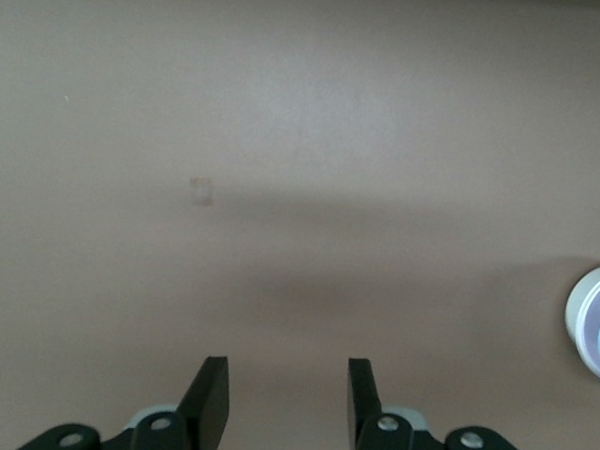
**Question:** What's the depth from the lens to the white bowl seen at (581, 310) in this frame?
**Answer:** Roughly 17.4 in

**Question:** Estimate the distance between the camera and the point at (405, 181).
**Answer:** Roughly 18.3 in

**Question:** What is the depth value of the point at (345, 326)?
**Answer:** Roughly 19.2 in

